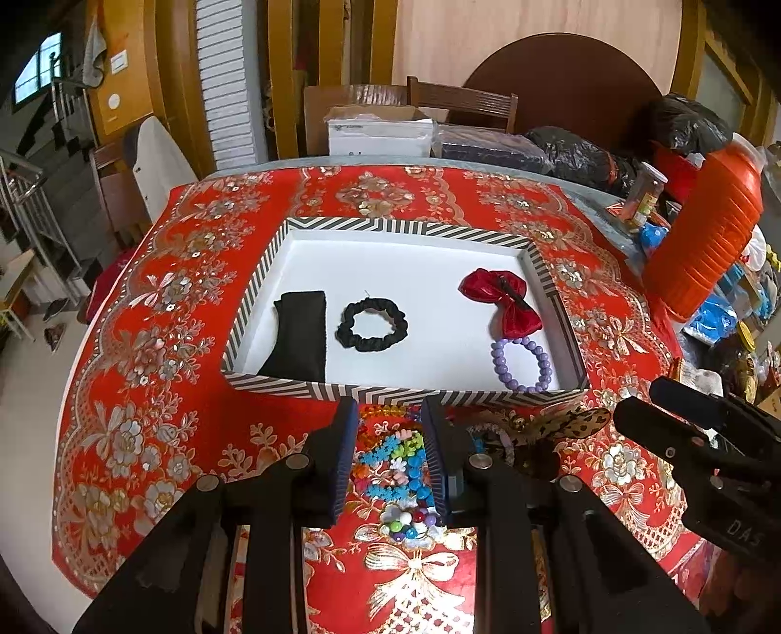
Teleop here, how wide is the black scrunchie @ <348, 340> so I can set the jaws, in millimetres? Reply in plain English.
The estimated width of the black scrunchie @ <348, 340> is 65 millimetres.
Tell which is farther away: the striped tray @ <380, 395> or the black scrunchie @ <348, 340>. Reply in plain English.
Of the pair the striped tray @ <380, 395> and the black scrunchie @ <348, 340>, the one farther out is the black scrunchie.
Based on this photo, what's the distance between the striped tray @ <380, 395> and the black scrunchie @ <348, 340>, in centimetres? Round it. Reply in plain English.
Measured in 3D, the distance from the striped tray @ <380, 395> to the black scrunchie @ <348, 340> is 7 centimetres.
